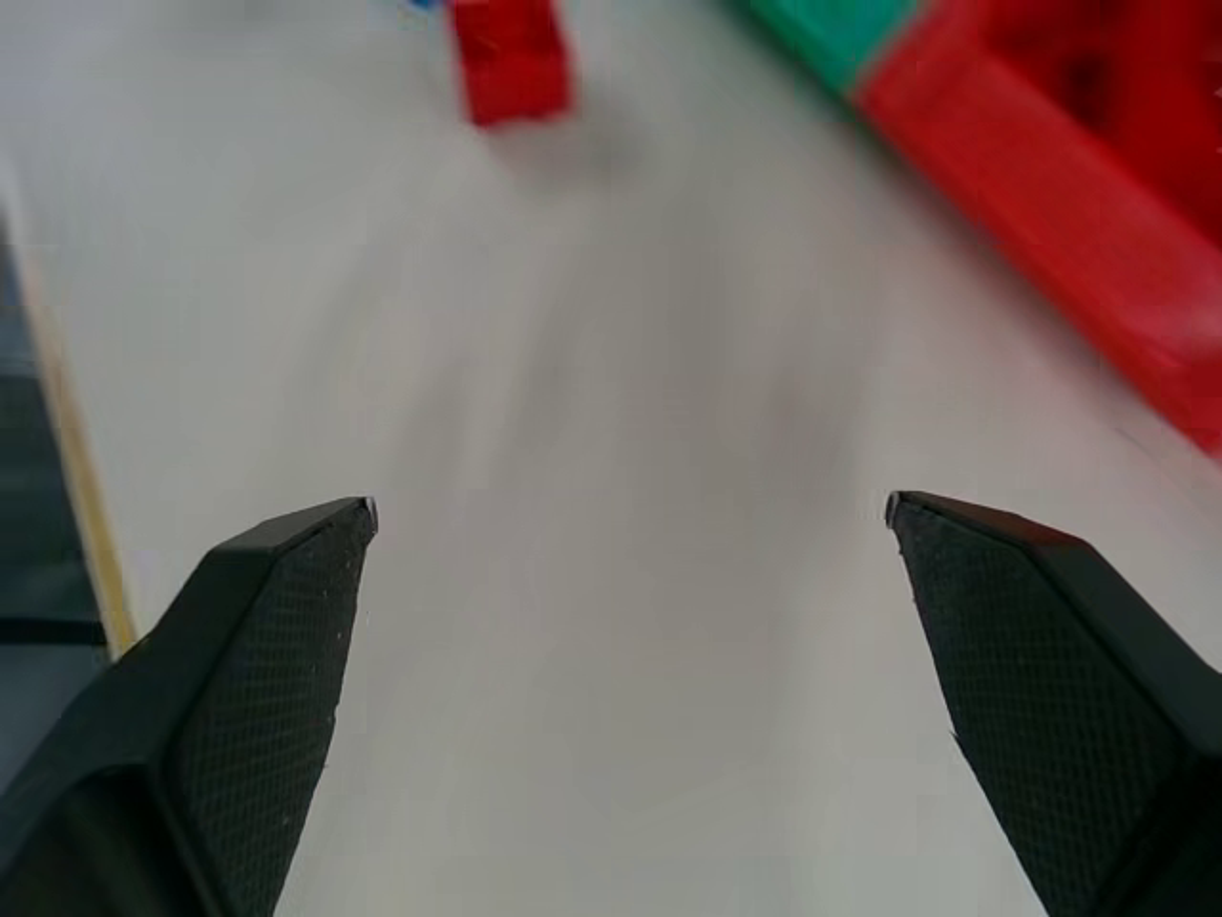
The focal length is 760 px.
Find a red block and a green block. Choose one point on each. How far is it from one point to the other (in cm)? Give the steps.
Red block: at (510, 42), depth ≈ 22.1 cm
Green block: at (837, 37), depth ≈ 21.4 cm
Gap in the image plane ≈ 9.4 cm
Depth gap = 22.1 − 21.4 = 0.7 cm
Distance = √(gap in the image plane² + depth gap²) = √(9.4² + 0.7²) = 9.4 cm
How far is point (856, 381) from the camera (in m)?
0.201
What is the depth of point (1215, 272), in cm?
16.3
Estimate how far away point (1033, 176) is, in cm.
18.1
